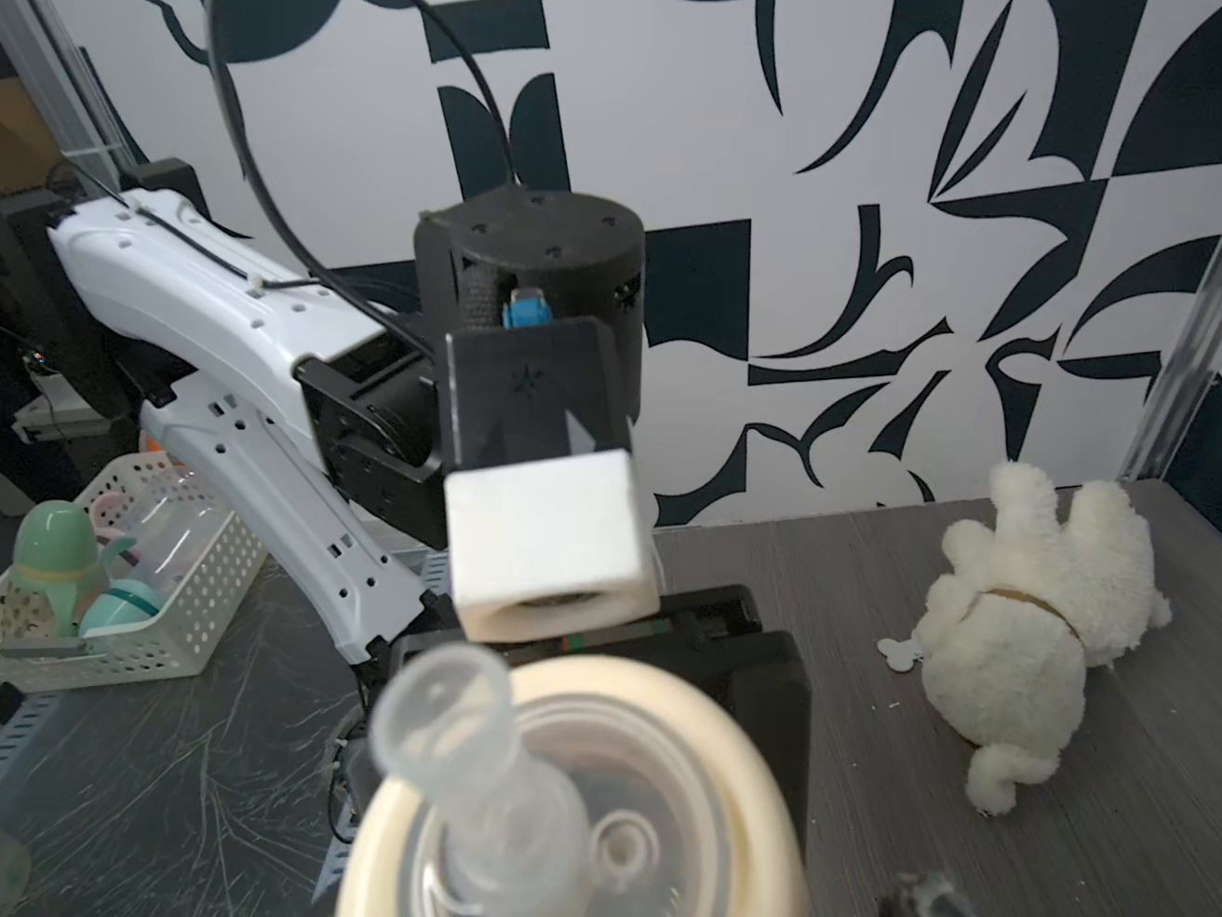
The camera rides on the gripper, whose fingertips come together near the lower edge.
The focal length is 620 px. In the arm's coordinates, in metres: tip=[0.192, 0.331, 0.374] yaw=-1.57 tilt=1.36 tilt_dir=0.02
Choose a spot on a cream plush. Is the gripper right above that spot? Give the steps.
Cream plush: at (1004, 655)
Spot straight below the gripper: below the image
Gap right in the image ≈ 0.226 m
Gap up in the image ≈ 0.256 m
Image right, in the arm's axes = (cos(yaw), sin(yaw)) = (cos(-1.57), sin(-1.57)) = (0.001, -1.000)
Image up, in the arm's axes = (-sin(yaw), cos(yaw)) = (1.000, 0.001)
Move = gap right * image right + gap up * image up = 0.226 * (0.001, -1.000) + 0.256 * (1.000, 0.001) = (0.256, -0.226) m
New position = tip + move = (0.192, 0.331) + (0.256, -0.226) = (0.448, 0.105) m
Length of the move = sqrt(0.256^2 + (-0.226)^2) = 0.341 m
Lined up (within 0.02 m)? 0.341 >= 0.02, so no
